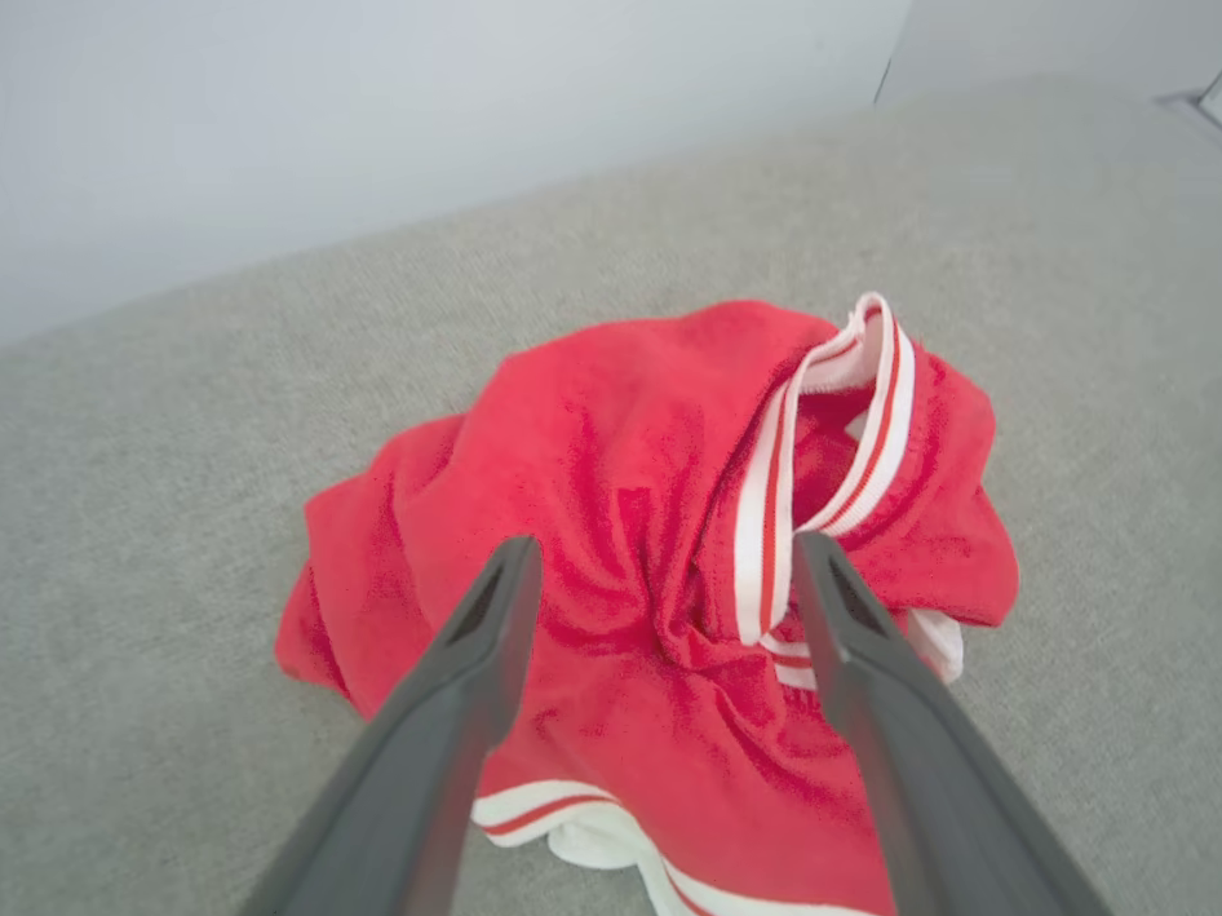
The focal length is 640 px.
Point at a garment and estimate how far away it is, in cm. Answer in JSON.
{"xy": [615, 491], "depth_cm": 17.3}
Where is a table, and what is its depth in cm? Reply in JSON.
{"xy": [1209, 452], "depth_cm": 31.1}
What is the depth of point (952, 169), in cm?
40.4
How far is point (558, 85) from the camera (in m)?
0.470
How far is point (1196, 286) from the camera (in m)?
0.375
